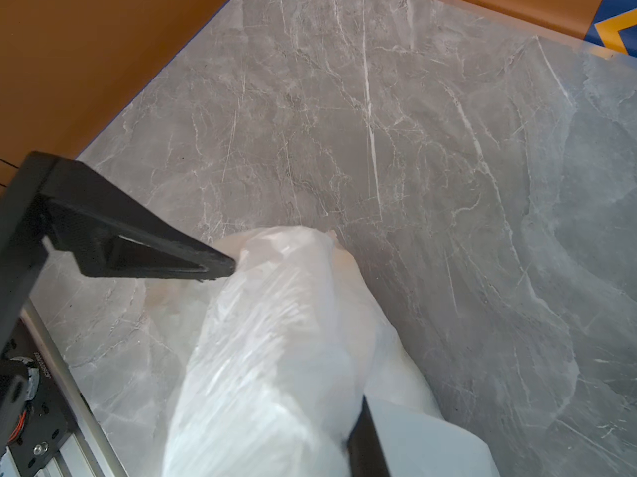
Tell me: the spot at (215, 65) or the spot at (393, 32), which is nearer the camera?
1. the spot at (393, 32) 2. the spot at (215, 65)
1
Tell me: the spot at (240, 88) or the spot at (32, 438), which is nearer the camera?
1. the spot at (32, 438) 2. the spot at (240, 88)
1
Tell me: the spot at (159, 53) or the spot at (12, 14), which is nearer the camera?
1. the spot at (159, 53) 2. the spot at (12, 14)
2
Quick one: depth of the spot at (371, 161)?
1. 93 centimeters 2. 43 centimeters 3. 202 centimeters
2
